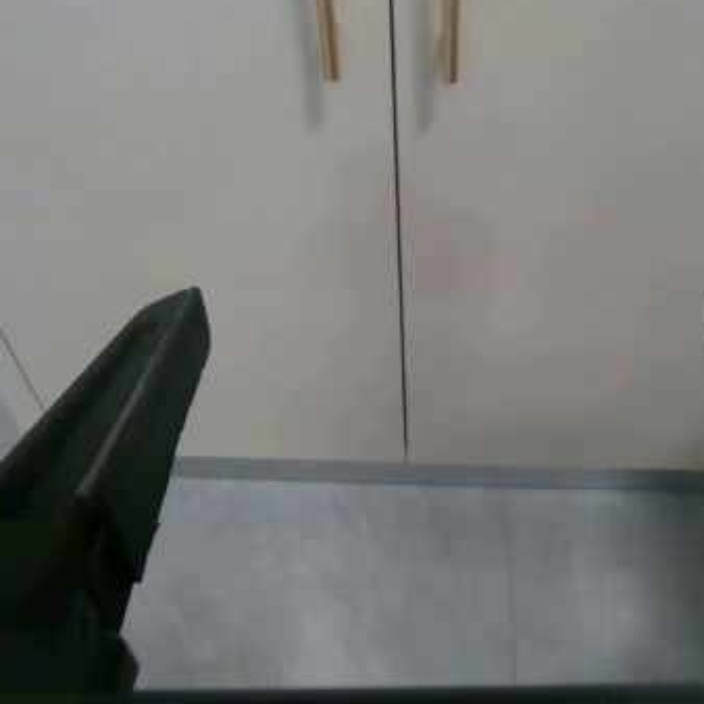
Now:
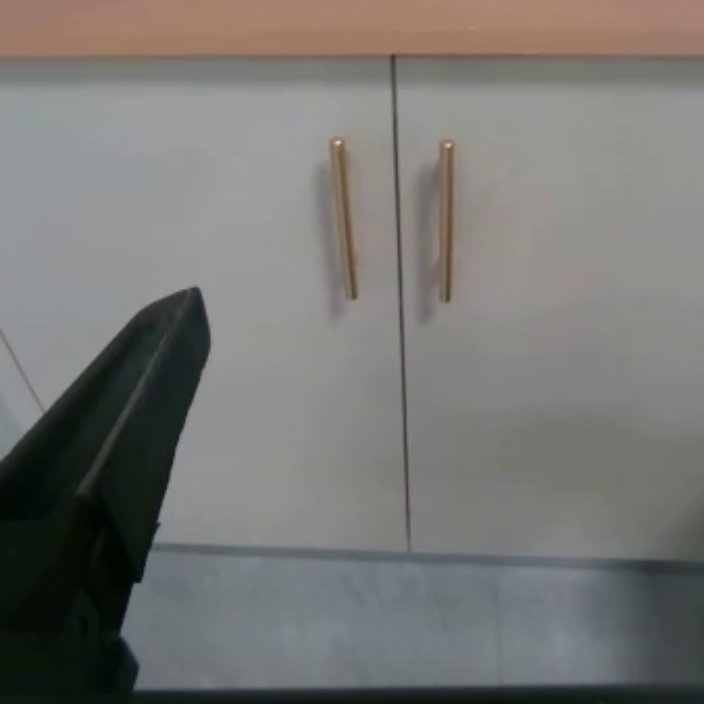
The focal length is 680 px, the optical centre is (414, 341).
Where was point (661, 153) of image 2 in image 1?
out of view
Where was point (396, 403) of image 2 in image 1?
[390, 253]
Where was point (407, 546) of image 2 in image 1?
[404, 457]
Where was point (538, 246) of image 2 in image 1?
[564, 13]
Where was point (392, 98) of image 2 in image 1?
out of view
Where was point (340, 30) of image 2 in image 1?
out of view
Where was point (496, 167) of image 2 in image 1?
out of view
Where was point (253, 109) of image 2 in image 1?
out of view
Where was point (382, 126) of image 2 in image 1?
out of view
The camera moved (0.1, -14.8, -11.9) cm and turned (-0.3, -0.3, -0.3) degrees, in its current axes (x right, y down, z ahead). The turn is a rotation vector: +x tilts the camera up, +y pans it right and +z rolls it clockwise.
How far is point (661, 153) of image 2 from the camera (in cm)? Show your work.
Match in image 1: out of view, so can't triangulate
Depth ≈ 52.0 cm
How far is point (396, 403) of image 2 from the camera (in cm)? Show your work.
Match in image 1: (390, 253)
Lens distortion: small
With the camera's turn undone = (390, 253) rotated by (0.3, 0.3, 0.3) degrees = (394, 249)
Parallax in y = 249 - 403 = -154 px
Pixels from centre = 249 - 341 = -92 px
Depth = (focal length × move down - pixels from centre × move ahead) / parallax = (680 × (-14.8) - (-92) × (-11.9)) / (-154) = (-10064 - 1094.8) / (-154) = -11158.8 / (-154) = 72.5 cm
